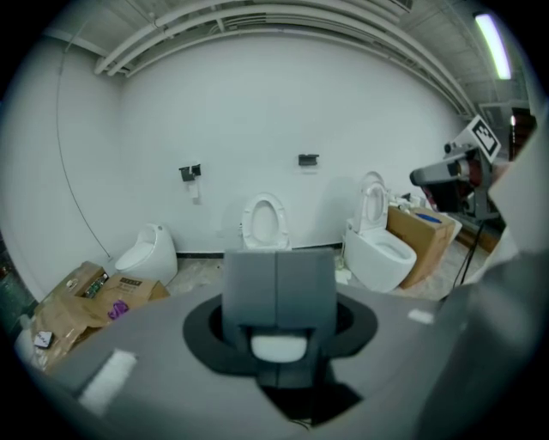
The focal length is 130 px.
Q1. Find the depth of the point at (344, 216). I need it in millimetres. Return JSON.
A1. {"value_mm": 1355}

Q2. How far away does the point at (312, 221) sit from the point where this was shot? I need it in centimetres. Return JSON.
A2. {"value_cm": 135.3}

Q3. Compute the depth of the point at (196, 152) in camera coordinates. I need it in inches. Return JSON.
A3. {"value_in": 40.6}

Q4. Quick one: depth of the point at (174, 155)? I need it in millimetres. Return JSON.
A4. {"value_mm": 1011}

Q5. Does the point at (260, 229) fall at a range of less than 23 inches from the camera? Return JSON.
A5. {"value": false}

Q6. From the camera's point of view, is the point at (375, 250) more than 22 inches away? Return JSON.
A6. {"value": true}

